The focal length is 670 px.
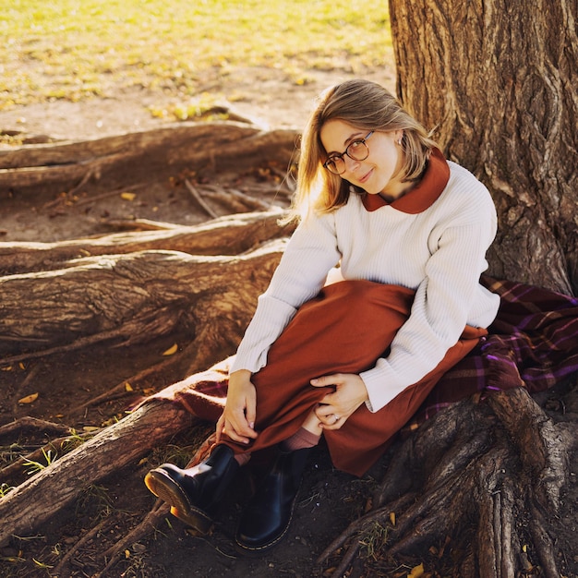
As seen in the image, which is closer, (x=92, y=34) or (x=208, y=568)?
(x=208, y=568)

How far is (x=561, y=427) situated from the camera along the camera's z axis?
2.63 meters

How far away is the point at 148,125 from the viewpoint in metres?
6.98

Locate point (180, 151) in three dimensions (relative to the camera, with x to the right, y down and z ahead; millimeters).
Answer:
(-922, -1165, 5715)

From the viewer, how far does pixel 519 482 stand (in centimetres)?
251

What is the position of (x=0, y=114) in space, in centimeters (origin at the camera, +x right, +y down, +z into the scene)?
(-301, -182, 702)

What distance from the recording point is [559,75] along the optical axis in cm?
306

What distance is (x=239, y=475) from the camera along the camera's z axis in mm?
2885

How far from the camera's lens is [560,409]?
2779mm

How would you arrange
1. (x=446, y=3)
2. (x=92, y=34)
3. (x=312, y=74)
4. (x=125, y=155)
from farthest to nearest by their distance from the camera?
1. (x=92, y=34)
2. (x=312, y=74)
3. (x=125, y=155)
4. (x=446, y=3)

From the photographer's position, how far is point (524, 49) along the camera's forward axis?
10.0 feet

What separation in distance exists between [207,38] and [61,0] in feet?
12.9

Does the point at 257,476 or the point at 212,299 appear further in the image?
the point at 212,299

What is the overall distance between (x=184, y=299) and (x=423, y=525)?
1.87m

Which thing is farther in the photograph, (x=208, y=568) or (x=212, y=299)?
(x=212, y=299)

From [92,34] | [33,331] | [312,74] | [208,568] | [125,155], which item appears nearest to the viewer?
[208,568]

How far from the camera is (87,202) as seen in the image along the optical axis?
17.7 ft

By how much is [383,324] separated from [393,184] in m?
0.58

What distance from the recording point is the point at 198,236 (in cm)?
425

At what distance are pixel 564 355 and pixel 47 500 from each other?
2.26 m

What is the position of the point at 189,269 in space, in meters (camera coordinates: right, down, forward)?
(-0.56, -0.11, 3.79)

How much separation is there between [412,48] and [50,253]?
7.92ft

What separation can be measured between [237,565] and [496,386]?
1.24 metres
